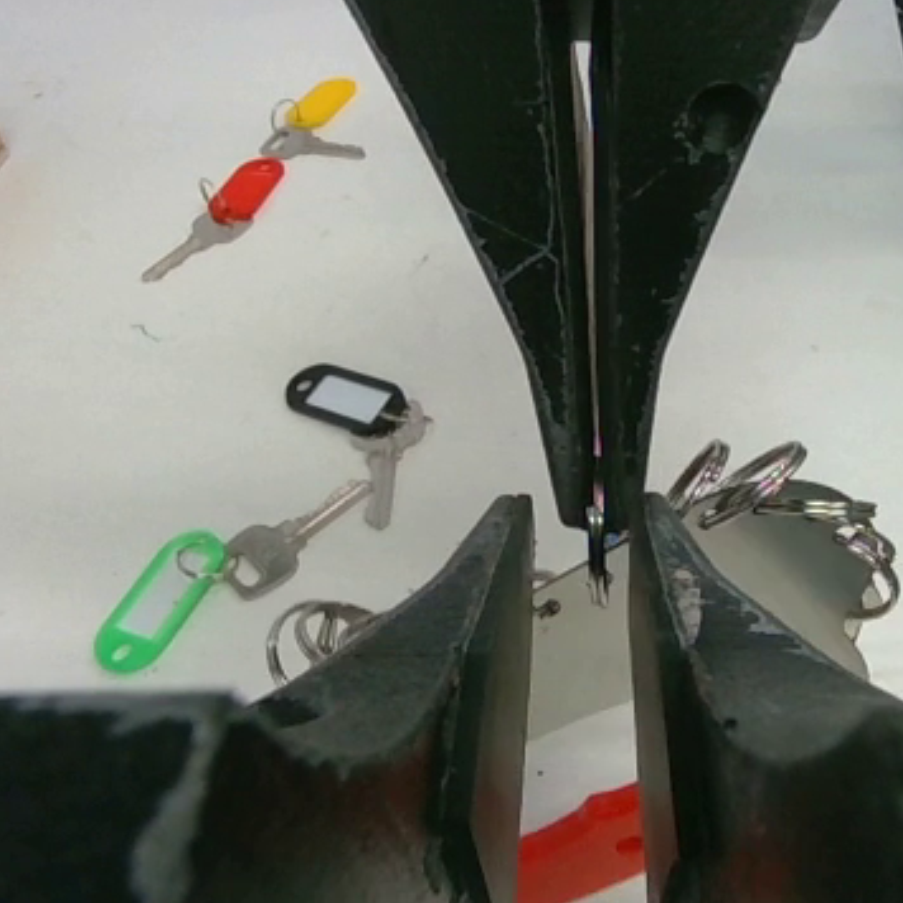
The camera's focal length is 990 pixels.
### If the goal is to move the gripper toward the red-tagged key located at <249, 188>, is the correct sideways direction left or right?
left

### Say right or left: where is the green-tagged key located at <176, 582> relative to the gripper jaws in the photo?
left

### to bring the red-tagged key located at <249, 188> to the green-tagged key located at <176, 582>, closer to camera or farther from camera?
closer

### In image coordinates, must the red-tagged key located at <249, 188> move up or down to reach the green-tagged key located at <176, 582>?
down

